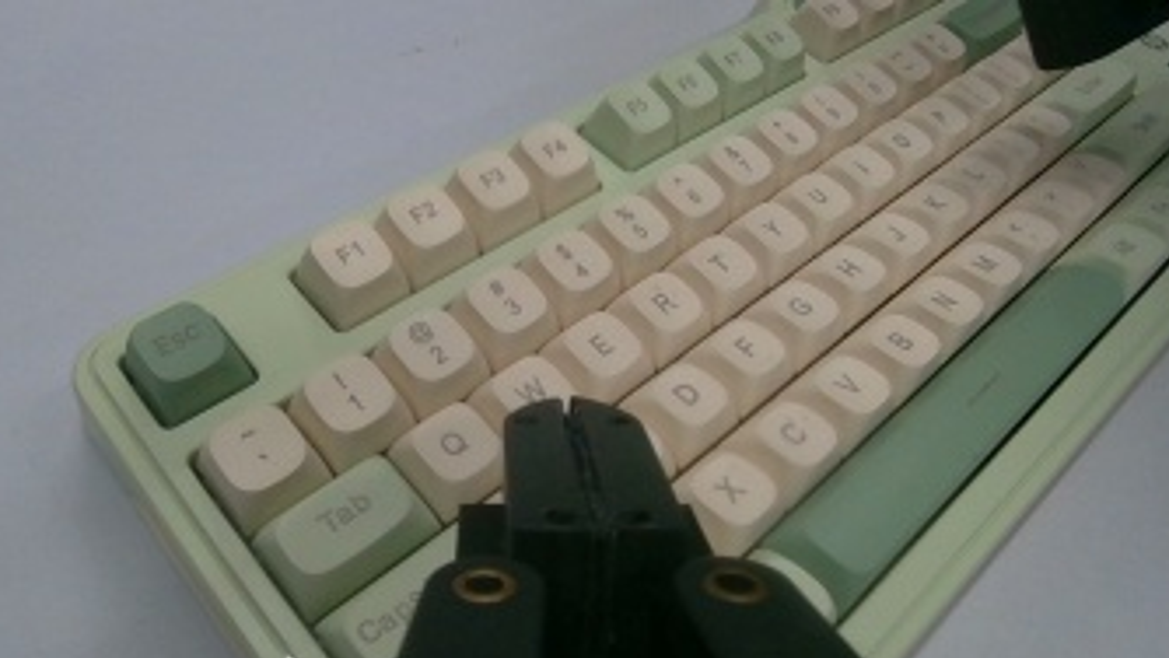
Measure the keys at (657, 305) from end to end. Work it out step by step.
Physical size ≈ 1.6 cm
Edge pixels: (641, 285), (688, 342)
Size in pixels = √((688 - 641)² + (342 - 285)²) = 74 px
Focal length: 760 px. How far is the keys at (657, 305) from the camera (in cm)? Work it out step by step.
Distance from the camera = focal length × physical size / size in pixels = 760 × 1.6 / 74 = 16.4 cm
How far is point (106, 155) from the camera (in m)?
0.222
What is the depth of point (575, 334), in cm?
15.5
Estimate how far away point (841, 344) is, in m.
0.164
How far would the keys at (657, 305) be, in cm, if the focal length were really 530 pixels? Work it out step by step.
Distance from the camera = focal length × physical size / size in pixels = 530 × 1.6 / 74 = 11.5 cm
